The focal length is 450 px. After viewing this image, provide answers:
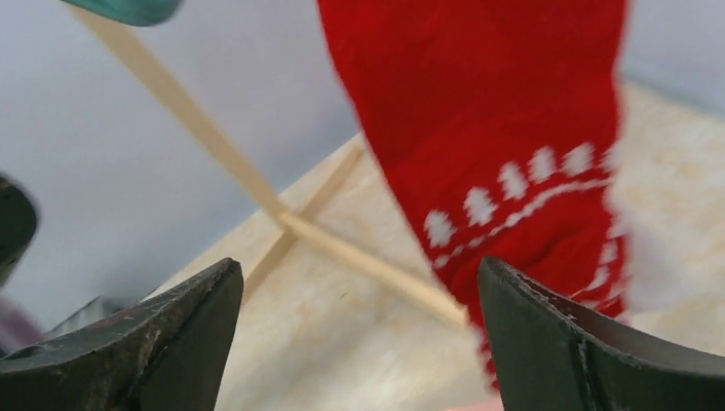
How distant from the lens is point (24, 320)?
232 millimetres

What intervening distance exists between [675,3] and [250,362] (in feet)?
1.817

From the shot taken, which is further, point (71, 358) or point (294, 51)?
point (294, 51)

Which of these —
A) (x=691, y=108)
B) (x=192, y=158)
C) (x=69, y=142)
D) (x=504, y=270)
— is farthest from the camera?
(x=192, y=158)

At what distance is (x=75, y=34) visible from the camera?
0.475 metres

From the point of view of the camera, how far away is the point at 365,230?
1.694ft

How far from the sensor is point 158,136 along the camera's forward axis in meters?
0.572

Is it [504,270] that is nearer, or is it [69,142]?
[504,270]

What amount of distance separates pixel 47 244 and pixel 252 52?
36.8cm

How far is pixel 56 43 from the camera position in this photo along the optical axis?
1.549ft

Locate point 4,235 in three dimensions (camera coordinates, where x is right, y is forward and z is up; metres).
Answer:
(-0.148, 0.185, -0.013)

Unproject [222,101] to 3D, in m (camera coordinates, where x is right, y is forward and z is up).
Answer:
(-0.183, 0.583, 0.136)

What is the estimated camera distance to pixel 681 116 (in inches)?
16.82

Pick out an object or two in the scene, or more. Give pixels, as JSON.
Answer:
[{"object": "hanging red sock", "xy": [491, 111]}]

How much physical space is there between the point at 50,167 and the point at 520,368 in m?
0.602

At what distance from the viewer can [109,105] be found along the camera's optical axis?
527 mm

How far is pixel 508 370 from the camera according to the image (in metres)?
0.117

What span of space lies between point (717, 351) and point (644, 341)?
31.1 centimetres
